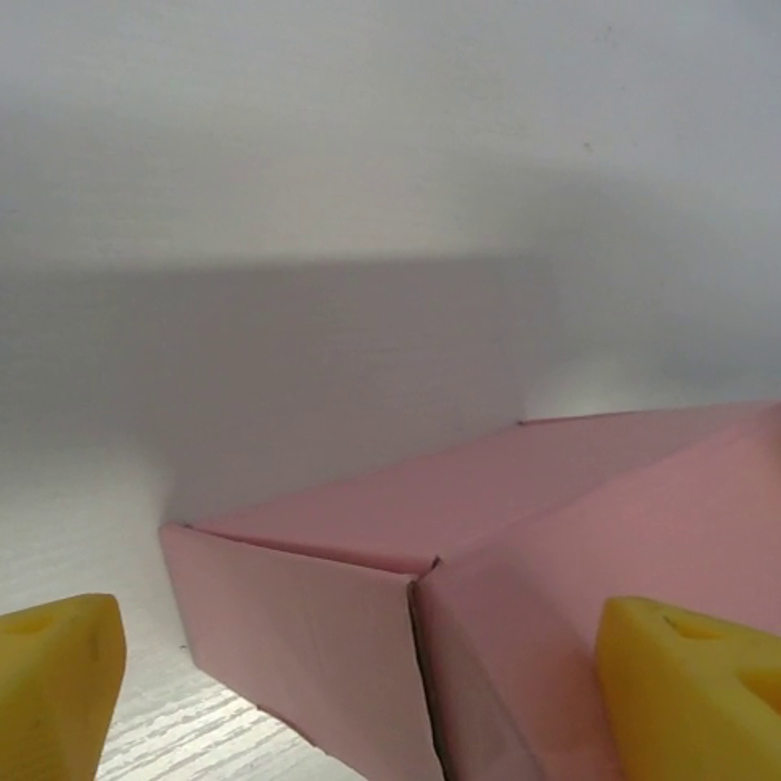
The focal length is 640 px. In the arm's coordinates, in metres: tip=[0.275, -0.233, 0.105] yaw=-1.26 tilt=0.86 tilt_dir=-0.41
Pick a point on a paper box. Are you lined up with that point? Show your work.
Paper box: pixel (404, 610)
Going straight down, the gripper lands at: (359, 627)
Error right in the picture ~ 0.002 m
Error up in the picture ~ 0.004 m
Picture right, in the arm's axes = (cos(yaw), sin(yaw)) = (cos(-1.26), sin(-1.26)) = (0.306, -0.952)
Picture up, in the arm's axes = (-sin(yaw), cos(yaw)) = (0.952, 0.306)
Move = error right * picture right + error up * picture up = 0.002 * (0.306, -0.952) + 0.004 * (0.952, 0.306) = (0.004, -0.001) m
New position = tip + move = (0.275, -0.233) + (0.004, -0.001) = (0.279, -0.234) m
Length of the move = sqrt(0.004**2 + (-0.001)**2) = 0.004 m
Lined up (within 0.02 m)? 0.004 < 0.02, so yes
